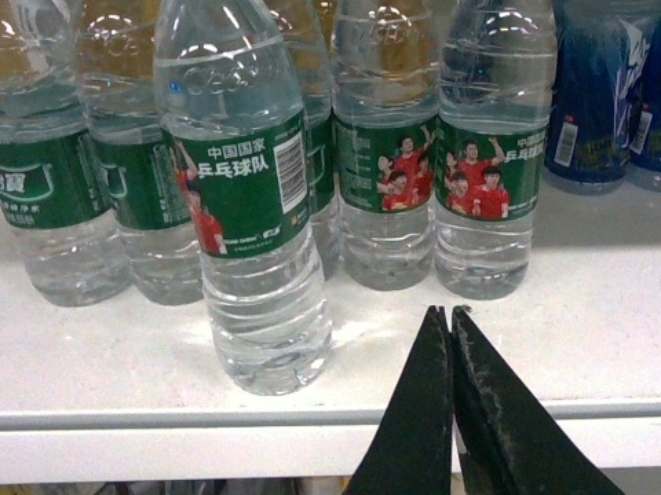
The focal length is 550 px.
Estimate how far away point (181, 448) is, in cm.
28.0
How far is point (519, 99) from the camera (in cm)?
28.3
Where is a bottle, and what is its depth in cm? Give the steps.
Location: (225, 79)
Edge pixels: (176, 157), (302, 129)
Size in pixels = sqrt((302 - 176)**2 + (157 - 129)**2) = 129 px
Physical size ~ 5.2 cm
Depth = focal length * physical size / size in pixels = 550 * 5.2 / 129 = 22.2 cm
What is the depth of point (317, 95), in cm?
30.1
